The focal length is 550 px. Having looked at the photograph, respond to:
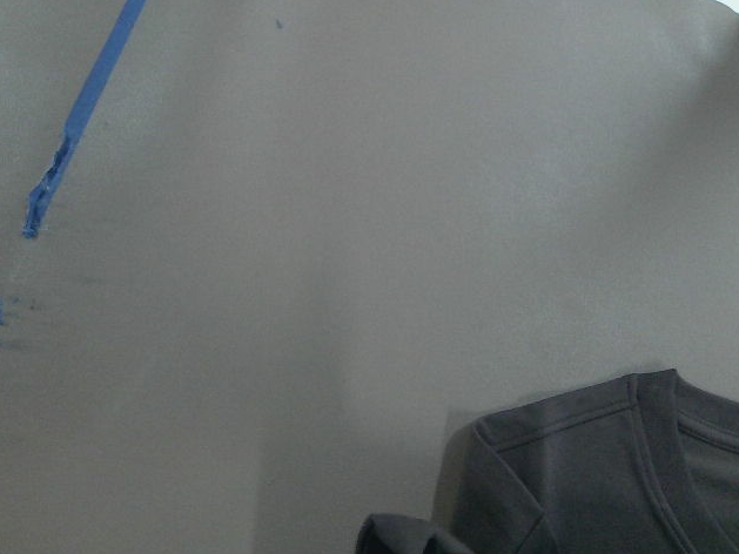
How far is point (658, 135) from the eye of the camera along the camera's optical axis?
312 millimetres

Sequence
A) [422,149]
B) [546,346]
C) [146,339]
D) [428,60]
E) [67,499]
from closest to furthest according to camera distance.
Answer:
1. [67,499]
2. [146,339]
3. [546,346]
4. [422,149]
5. [428,60]

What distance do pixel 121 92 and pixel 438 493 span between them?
0.246 metres

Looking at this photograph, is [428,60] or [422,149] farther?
[428,60]

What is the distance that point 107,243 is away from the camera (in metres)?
0.248

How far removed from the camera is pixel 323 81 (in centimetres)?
29.6

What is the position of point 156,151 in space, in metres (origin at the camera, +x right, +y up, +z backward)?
(-0.104, 0.061, -0.268)

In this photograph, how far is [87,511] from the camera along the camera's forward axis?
209 millimetres

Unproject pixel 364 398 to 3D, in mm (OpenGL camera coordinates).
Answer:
(-2, -53, -238)

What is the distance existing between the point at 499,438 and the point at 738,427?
116 millimetres

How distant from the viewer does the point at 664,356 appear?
0.864 feet

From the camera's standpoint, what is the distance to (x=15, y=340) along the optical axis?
8.98 inches

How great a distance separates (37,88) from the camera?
273 mm

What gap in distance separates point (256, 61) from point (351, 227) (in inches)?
4.30

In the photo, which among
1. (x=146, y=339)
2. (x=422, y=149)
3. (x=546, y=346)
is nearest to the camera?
(x=146, y=339)

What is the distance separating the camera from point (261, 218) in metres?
0.262

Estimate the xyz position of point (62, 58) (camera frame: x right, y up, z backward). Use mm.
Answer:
(-158, 113, -281)

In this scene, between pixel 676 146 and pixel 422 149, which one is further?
pixel 676 146

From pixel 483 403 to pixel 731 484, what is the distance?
0.117 metres

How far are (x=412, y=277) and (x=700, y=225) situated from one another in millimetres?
163

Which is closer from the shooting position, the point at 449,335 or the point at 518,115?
the point at 449,335

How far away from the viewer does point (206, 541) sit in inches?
8.27

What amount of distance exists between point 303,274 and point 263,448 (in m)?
0.079
